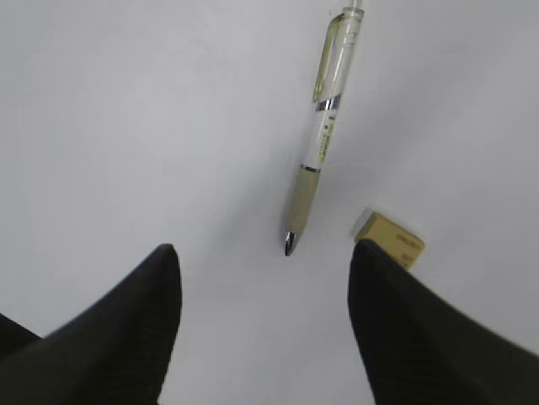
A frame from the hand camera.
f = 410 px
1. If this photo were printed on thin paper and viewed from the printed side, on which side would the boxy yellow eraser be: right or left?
right
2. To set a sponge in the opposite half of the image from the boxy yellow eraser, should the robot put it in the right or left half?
left
